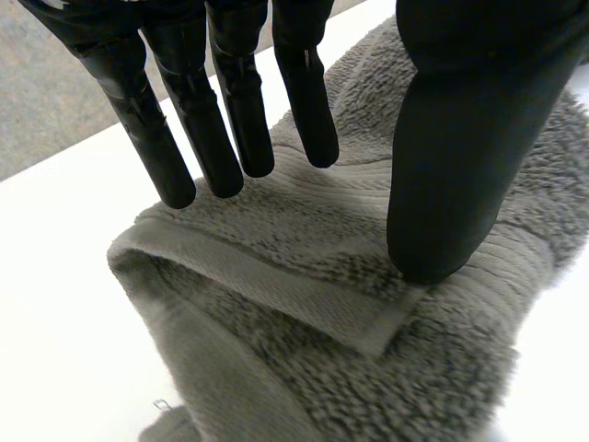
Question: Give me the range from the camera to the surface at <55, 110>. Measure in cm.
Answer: 58.3 cm

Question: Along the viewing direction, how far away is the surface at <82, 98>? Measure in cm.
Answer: 59.3 cm

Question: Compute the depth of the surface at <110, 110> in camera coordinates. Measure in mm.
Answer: 618 mm

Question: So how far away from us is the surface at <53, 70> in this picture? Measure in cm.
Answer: 56.3 cm

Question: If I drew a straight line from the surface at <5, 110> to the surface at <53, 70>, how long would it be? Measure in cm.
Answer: 9.5 cm

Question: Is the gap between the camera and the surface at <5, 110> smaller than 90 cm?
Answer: Yes

